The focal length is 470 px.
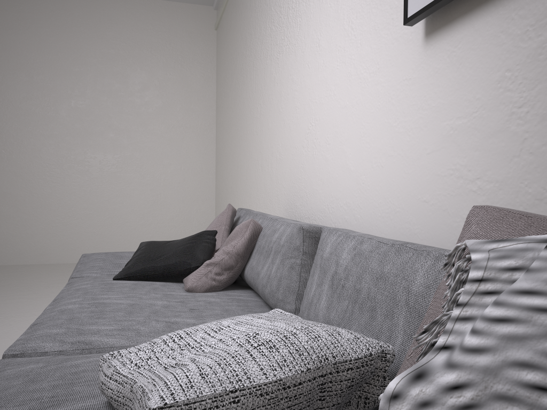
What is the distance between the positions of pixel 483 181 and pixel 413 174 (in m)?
0.33

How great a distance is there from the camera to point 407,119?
150 centimetres

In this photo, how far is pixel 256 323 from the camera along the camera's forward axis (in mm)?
831

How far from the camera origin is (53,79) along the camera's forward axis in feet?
18.0

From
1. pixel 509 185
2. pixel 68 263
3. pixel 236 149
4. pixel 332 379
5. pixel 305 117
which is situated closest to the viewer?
pixel 332 379

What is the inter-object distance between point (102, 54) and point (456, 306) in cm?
602

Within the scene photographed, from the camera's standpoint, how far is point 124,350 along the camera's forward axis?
872 millimetres

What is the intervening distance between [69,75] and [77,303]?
4.69m

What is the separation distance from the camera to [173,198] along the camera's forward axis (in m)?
5.92

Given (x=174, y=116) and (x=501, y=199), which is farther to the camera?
(x=174, y=116)

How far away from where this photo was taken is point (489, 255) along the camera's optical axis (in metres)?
0.48

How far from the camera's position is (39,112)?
17.9ft

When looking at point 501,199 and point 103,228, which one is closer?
point 501,199

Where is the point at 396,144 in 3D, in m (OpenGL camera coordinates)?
(0.35, 0.20, -1.58)

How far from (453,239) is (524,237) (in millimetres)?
830

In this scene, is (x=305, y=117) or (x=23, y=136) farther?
(x=23, y=136)

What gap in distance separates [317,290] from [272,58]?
232cm

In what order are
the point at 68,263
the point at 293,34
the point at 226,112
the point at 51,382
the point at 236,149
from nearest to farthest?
1. the point at 51,382
2. the point at 293,34
3. the point at 236,149
4. the point at 226,112
5. the point at 68,263

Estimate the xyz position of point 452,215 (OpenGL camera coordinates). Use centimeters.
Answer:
(43, -3, -128)

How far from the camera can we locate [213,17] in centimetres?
600

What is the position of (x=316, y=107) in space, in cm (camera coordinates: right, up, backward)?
(12, 49, -234)

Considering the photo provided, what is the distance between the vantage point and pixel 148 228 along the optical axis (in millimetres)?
5845

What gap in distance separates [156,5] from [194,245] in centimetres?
467
